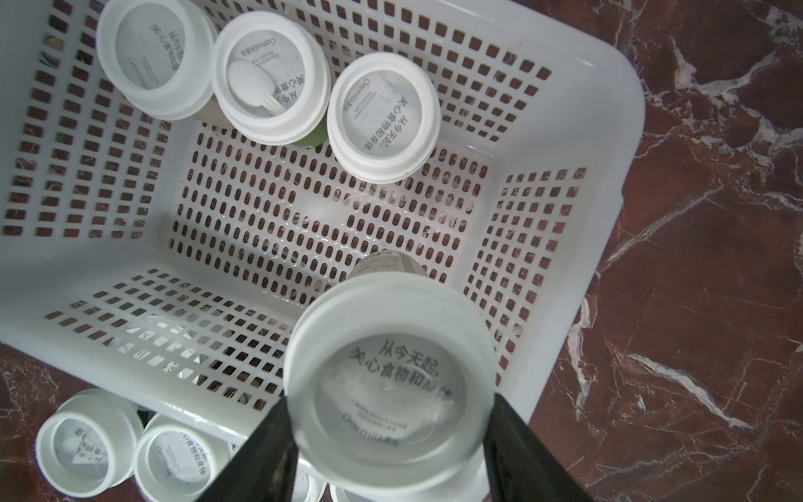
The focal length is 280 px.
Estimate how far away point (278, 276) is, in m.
0.262
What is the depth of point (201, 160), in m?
0.256
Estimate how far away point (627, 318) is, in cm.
25.8
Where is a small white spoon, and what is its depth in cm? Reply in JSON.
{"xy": [252, 86], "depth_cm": 17.7}
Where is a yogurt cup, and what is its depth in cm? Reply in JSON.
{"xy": [383, 121], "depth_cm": 17.7}
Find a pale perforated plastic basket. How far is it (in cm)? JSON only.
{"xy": [180, 232], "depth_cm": 26.2}
